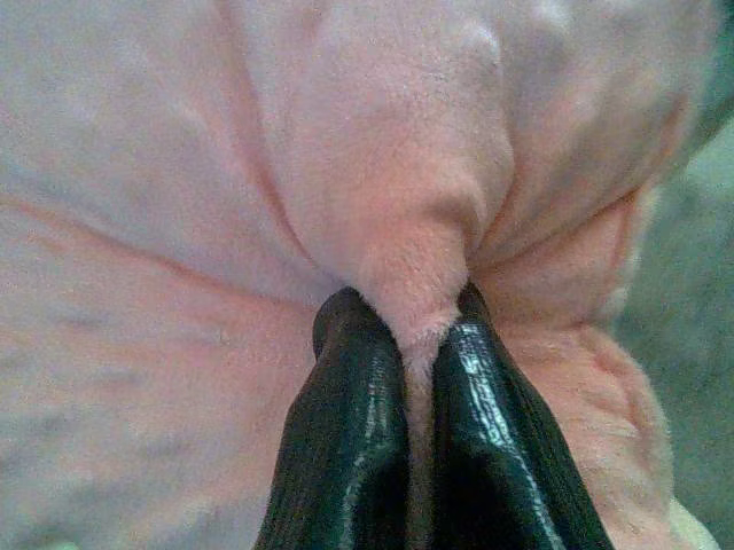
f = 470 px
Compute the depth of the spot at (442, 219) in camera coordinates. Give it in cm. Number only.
7.1

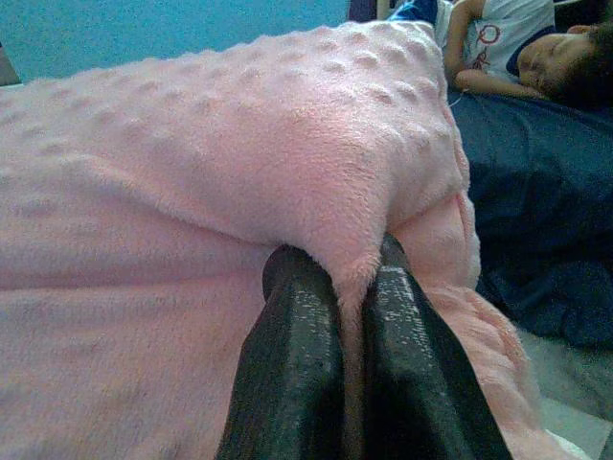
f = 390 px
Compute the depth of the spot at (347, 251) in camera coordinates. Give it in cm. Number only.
7.1

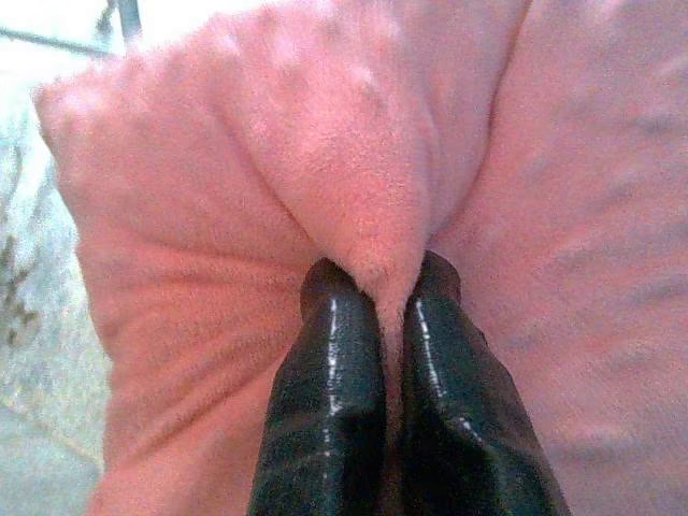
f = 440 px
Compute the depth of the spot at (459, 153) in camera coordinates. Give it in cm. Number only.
10.2

